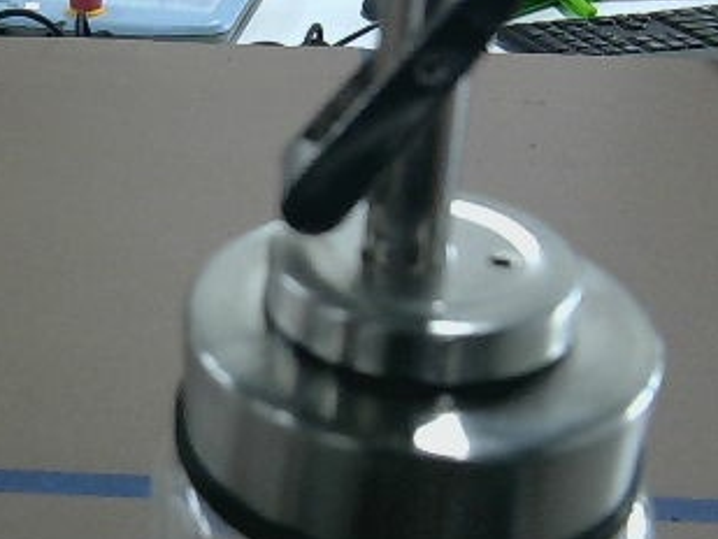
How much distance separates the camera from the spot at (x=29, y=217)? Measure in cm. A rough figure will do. About 46cm
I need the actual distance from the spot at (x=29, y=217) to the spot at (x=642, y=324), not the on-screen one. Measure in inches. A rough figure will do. About 15in
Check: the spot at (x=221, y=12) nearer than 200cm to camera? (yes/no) Yes
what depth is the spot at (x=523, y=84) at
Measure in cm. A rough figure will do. About 64cm
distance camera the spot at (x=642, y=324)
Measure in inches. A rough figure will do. About 5in
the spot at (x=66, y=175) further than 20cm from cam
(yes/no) Yes
